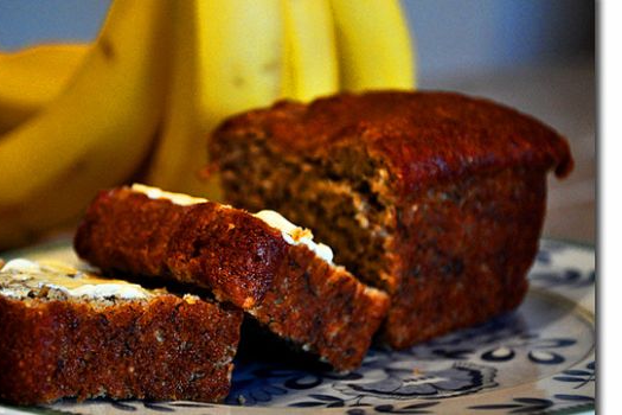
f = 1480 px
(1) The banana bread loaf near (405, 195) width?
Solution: 8.4 centimetres
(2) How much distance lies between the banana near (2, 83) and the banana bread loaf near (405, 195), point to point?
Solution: 23.6 centimetres
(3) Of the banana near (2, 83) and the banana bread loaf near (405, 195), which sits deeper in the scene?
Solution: the banana
